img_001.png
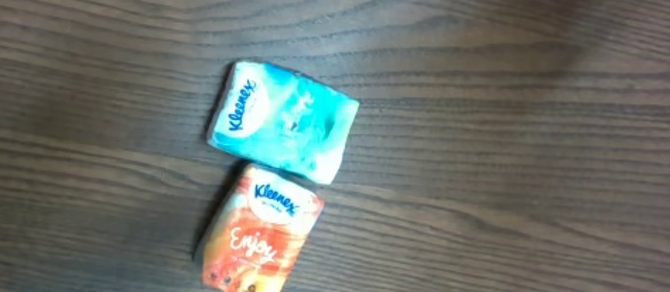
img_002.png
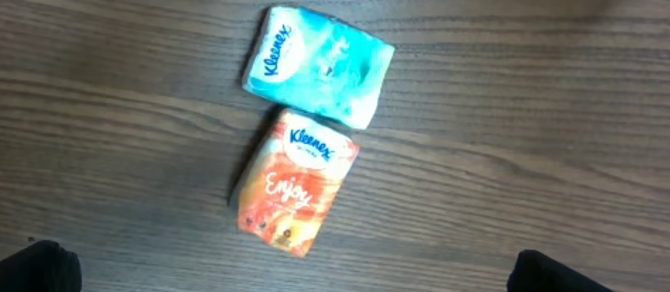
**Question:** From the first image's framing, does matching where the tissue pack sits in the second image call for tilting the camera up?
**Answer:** no

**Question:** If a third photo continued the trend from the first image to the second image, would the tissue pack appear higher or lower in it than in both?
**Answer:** higher

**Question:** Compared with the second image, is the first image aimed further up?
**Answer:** yes

